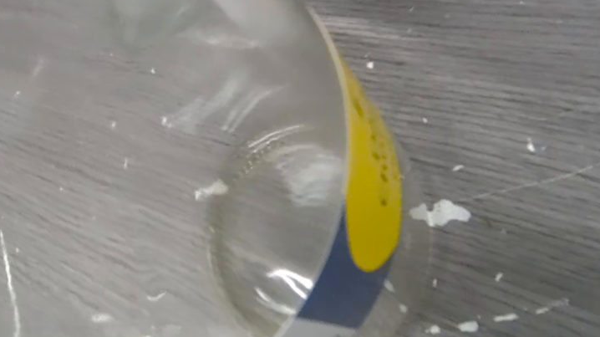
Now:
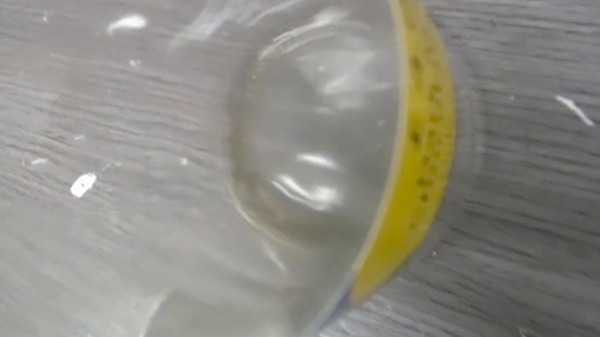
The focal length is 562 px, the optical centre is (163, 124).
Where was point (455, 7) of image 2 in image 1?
[588, 235]
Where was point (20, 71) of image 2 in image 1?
[96, 212]
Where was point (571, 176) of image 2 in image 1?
out of view
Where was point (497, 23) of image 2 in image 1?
out of view
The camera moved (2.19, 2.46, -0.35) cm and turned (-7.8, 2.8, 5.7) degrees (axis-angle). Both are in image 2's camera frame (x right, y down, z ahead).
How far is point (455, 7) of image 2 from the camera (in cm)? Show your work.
In image 1: (588, 235)
Lens distortion: small, but non-square pixels can throw off triangulation
Depth ≈ 14.8 cm
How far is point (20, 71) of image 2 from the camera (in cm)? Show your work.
In image 1: (96, 212)
Lens distortion: small, but non-square pixels can throw off triangulation
Depth ≈ 22.4 cm
